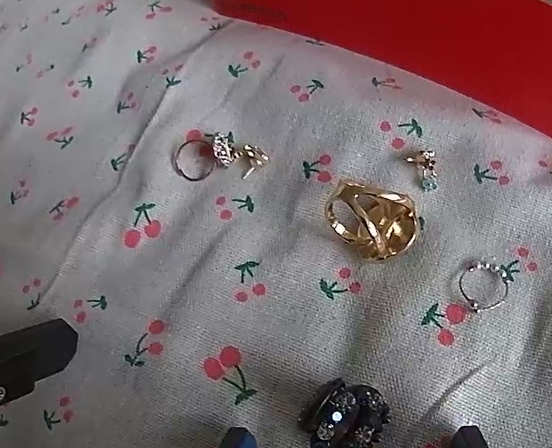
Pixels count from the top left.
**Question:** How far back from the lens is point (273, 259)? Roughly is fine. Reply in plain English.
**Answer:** Point (273, 259) is at a depth of 0.17 m.

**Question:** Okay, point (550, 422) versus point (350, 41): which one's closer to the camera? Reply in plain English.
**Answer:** When point (550, 422) and point (350, 41) are compared by distance to the camera, the closer is point (550, 422).

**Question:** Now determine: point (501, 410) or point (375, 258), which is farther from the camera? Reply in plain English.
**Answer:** From the camera's viewpoint, the farther of point (501, 410) and point (375, 258) is point (375, 258).

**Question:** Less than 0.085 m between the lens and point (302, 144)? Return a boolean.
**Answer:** False

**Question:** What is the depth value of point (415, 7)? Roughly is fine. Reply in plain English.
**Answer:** The distance from the camera to point (415, 7) is 0.16 m.

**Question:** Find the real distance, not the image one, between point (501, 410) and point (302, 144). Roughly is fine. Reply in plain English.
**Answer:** A straight line from point (501, 410) to point (302, 144) would be 0.13 m long.

